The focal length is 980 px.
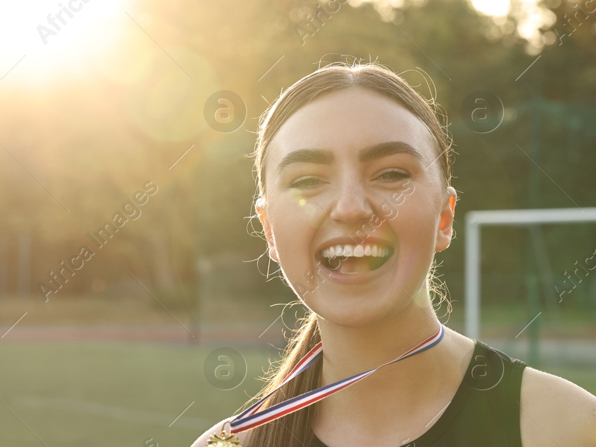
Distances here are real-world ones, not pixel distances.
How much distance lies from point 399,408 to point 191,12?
32506mm

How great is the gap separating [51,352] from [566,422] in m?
21.8

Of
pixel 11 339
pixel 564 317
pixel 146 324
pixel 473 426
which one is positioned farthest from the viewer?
pixel 146 324

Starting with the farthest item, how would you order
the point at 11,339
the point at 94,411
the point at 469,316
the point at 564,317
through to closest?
the point at 11,339
the point at 564,317
the point at 469,316
the point at 94,411

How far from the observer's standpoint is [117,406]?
1333 cm

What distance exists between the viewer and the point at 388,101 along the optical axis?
2124 mm

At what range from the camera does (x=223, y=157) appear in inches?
984

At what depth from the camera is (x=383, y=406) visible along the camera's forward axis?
2168mm

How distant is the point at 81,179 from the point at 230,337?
43.6 ft

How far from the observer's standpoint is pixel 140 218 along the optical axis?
118ft

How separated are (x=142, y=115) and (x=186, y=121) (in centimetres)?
150

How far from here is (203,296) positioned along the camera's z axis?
23.8 metres

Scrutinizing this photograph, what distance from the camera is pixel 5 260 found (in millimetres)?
37030

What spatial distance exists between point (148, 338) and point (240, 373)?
10560 millimetres

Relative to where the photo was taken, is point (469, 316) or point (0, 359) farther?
point (0, 359)

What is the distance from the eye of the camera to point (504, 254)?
28.4 meters

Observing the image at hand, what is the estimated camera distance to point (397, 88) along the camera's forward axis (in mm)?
2170

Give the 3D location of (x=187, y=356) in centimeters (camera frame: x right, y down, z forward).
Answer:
(-238, 287, 2130)

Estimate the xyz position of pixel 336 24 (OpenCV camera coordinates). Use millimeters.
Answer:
(1255, -6404, 31705)

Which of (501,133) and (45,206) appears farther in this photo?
(45,206)

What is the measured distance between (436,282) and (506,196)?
27.7m

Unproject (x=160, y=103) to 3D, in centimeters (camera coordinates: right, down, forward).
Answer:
(-456, -400, 3307)

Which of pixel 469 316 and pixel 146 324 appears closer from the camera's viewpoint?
pixel 469 316
